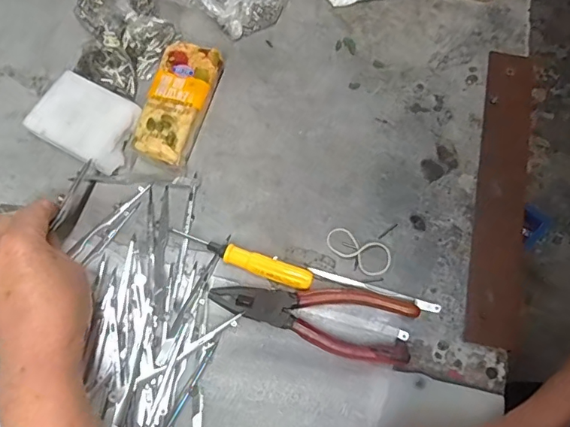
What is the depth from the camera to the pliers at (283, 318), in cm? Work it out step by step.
Edge pixels: (217, 304), (404, 344)
Actual span parallel to the image plane: about 13.9 cm
Span in pixels = sqrt((404 - 217)^2 + (344 - 304)^2) = 191 px
Focal length: about 480 px
Distance from the camera = focal length * actual span / span in pixels = 480 * 13.9 / 191 = 34.9 cm
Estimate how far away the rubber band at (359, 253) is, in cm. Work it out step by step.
Edge pixels: (326, 239), (390, 265)
Actual span parallel to the image plane: about 5.4 cm
Span in pixels = sqrt((390 - 326)^2 + (265 - 239)^2) = 69 px
Distance from the camera = focal length * actual span / span in pixels = 480 * 5.4 / 69 = 37.6 cm
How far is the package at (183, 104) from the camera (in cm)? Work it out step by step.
Edge pixels: (199, 46), (154, 160)
Actual span parallel to the image plane: about 10.4 cm
Span in pixels = sqrt((199 - 154)^2 + (160 - 46)^2) = 123 px
Distance from the camera = focal length * actual span / span in pixels = 480 * 10.4 / 123 = 40.6 cm
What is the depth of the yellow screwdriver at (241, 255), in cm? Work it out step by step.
Edge pixels: (172, 232), (313, 281)
Actual span parallel to the image plane: about 11.5 cm
Span in pixels = sqrt((313 - 172)^2 + (281 - 232)^2) = 149 px
Distance from the camera = focal length * actual span / span in pixels = 480 * 11.5 / 149 = 37.0 cm
